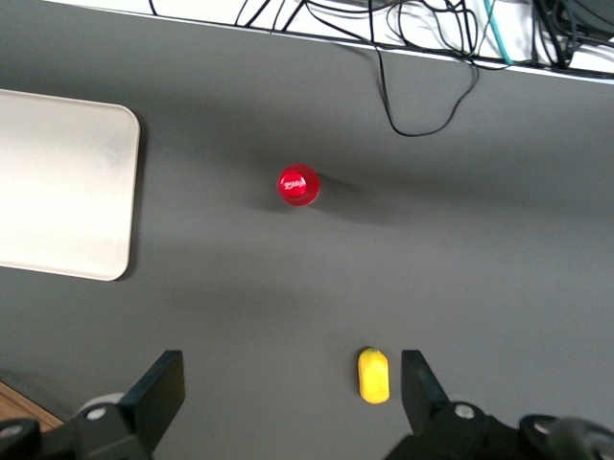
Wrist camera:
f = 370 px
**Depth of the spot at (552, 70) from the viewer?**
21.0 in.

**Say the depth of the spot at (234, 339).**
22.8 in.

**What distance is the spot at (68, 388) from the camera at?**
23.4 in.

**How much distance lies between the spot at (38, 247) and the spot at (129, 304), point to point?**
6.6 in.

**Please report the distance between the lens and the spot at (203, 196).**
22.1 in.

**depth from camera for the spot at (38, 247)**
22.6 in.

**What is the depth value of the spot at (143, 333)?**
22.9 in.

